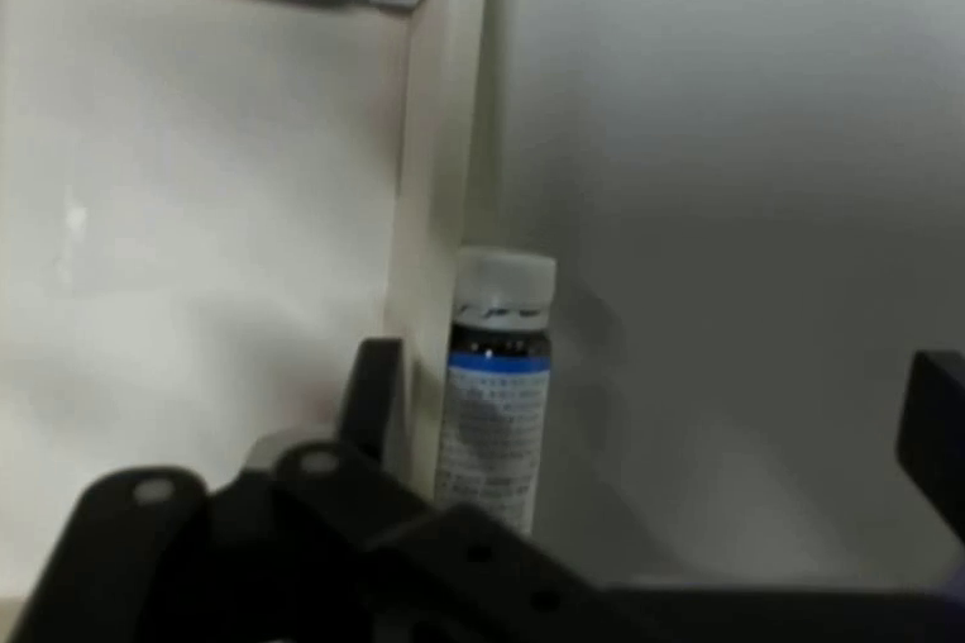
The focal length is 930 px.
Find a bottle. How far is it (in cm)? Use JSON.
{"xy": [498, 403], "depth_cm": 17.8}
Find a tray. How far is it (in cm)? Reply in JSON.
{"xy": [443, 105], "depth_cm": 17.0}
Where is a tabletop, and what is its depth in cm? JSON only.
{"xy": [772, 67], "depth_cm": 20.8}
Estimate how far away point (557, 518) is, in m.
0.209
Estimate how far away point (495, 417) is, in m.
0.178
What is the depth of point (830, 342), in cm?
22.2
